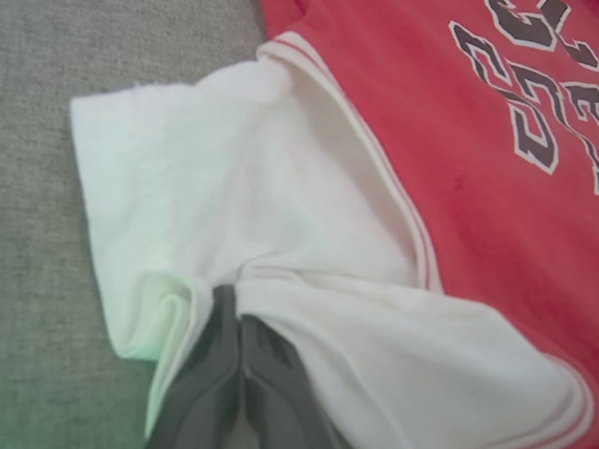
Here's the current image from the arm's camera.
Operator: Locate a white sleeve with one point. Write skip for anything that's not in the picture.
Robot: (229, 180)
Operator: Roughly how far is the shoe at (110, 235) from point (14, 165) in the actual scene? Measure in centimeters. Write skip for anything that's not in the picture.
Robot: skip
